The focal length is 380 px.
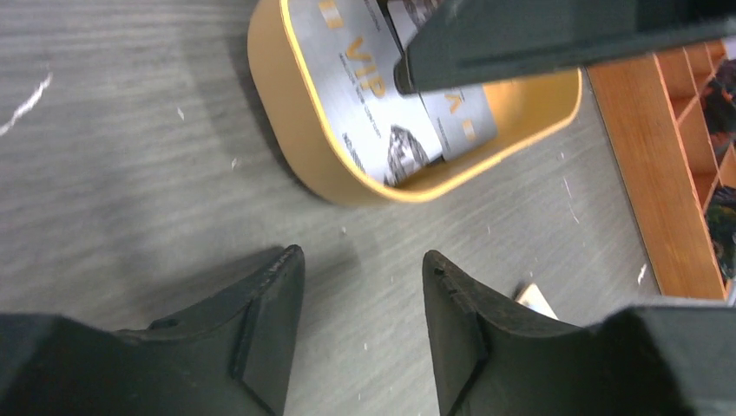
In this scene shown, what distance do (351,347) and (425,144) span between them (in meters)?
0.098

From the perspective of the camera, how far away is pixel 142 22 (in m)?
0.127

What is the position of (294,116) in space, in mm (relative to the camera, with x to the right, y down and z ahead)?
(-25, -32, 127)

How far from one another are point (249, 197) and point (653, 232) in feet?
1.245

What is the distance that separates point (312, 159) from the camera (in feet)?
0.432

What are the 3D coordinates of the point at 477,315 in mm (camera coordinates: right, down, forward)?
(23, 22, 79)

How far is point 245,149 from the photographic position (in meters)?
0.144

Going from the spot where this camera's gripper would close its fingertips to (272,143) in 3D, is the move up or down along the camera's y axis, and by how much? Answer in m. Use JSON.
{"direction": "up", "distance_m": 0.045}

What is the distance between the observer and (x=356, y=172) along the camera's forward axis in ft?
0.406

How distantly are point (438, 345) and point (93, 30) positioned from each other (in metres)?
0.148

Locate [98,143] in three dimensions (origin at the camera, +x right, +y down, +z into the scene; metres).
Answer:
(-0.085, -0.021, 0.117)

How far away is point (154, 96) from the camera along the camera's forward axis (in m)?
0.127

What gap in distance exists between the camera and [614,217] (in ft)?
1.078

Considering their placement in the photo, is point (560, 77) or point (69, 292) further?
point (560, 77)

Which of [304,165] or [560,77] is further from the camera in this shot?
[560,77]

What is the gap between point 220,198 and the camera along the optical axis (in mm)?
137

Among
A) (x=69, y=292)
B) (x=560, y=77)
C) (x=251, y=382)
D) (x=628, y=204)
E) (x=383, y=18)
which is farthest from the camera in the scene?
(x=628, y=204)

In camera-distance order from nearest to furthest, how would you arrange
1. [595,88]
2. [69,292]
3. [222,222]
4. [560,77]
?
[69,292], [222,222], [560,77], [595,88]

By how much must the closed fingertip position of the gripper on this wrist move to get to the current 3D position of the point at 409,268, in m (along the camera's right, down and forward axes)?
(0.023, 0.011, 0.037)

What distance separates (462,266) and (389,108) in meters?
0.097

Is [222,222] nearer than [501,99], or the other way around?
[222,222]

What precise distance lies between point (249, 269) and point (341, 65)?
9.0 centimetres

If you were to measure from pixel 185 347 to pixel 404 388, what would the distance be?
146 millimetres

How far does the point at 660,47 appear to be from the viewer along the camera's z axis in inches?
3.63

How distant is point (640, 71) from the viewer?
30.0cm

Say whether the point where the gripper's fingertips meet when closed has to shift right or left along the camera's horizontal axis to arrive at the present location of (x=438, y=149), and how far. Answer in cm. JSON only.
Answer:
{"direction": "right", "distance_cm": 3.6}

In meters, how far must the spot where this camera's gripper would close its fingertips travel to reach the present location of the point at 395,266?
0.036
